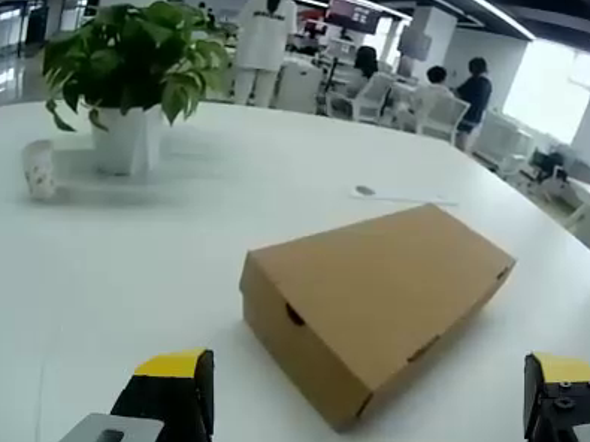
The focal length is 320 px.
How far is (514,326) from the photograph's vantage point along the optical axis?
354 mm

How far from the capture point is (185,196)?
0.500 meters

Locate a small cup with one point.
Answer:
(38,167)

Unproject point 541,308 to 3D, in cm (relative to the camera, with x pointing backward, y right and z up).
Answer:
(-39.2, 39.8, -14.9)

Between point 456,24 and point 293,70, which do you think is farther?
point 456,24

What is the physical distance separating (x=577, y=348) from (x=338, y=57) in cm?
343.5

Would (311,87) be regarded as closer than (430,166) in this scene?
No

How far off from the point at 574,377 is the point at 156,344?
314 mm

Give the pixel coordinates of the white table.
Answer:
[51, 282]

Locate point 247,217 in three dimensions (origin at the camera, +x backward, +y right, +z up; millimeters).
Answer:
(-481, -73, 6)

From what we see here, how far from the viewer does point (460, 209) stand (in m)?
0.665

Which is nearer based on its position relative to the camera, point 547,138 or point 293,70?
point 293,70

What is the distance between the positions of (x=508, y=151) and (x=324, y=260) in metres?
3.806

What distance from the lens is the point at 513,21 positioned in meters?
3.832

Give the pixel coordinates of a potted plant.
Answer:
[135,67]

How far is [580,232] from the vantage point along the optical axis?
167.4 centimetres

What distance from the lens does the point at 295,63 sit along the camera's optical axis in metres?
2.938

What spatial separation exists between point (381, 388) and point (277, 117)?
3.053 feet

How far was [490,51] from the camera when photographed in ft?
15.704

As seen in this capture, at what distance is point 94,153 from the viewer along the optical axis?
497 mm
